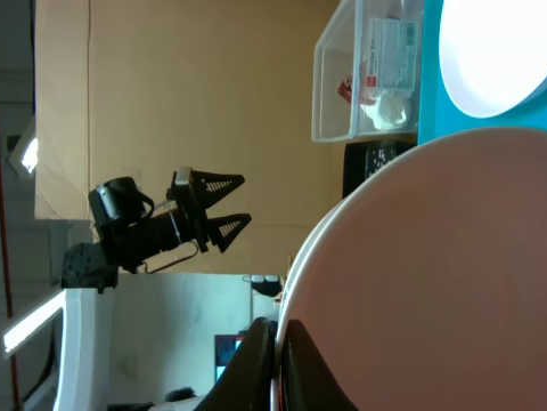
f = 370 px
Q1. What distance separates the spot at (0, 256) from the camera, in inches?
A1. 133.2

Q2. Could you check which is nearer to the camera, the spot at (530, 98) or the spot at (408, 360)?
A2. spot at (408, 360)

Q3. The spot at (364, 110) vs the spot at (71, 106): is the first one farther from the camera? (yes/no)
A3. No

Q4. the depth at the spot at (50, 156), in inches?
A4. 41.1

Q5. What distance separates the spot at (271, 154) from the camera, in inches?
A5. 42.2

